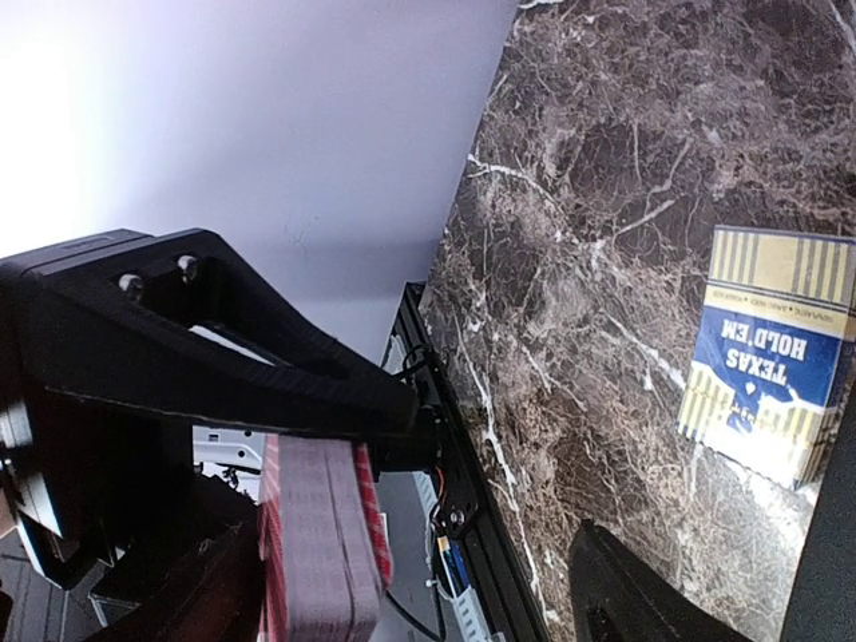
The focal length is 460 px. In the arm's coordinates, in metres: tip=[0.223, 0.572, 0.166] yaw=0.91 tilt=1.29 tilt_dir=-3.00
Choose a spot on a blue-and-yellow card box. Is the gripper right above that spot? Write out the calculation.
Blue-and-yellow card box: pixel (773, 347)
Spot straight below the gripper: (755, 481)
Error right in the picture: about 0.024 m
Error up in the picture: about 0.051 m
Picture right, in the arm's axes = (cos(yaw), sin(yaw)) = (cos(0.91), sin(0.91)) = (0.614, 0.790)
Picture up, in the arm's axes = (-sin(yaw), cos(yaw)) = (-0.790, 0.614)
Move = error right * picture right + error up * picture up = 0.024 * (0.614, 0.790) + 0.051 * (-0.790, 0.614) = (-0.026, 0.050) m
Goal = tip + move = (0.223, 0.572) + (-0.026, 0.050) = (0.197, 0.622) m
Length of the move = sqrt((-0.026)^2 + 0.050^2) = 0.056 m
Lined up (within 0.02 m)? 0.056 >= 0.02, so no
